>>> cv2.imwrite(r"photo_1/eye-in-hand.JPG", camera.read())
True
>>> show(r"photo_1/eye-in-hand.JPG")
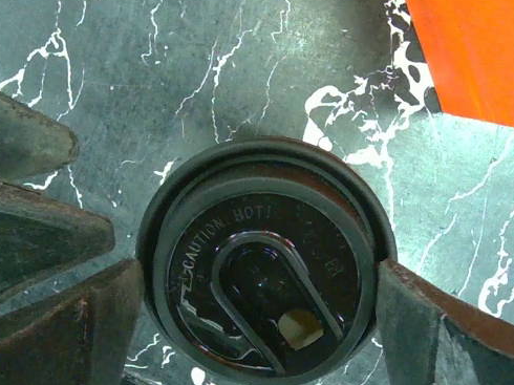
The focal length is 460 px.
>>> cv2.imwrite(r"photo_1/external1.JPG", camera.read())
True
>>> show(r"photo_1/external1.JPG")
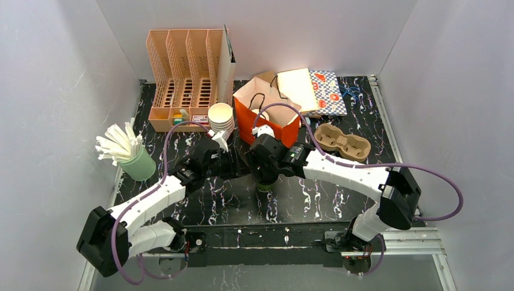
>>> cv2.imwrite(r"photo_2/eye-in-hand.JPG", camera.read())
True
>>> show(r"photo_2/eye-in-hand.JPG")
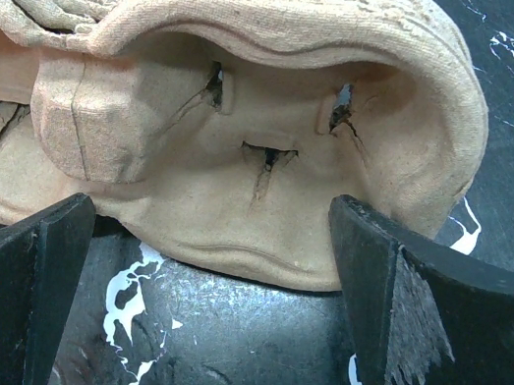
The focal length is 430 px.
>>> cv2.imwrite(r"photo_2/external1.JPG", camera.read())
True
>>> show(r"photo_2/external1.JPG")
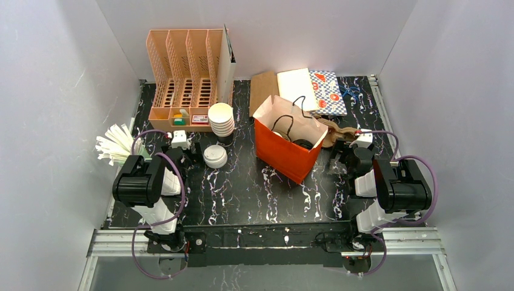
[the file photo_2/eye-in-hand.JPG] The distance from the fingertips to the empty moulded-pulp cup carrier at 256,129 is 31 millimeters.
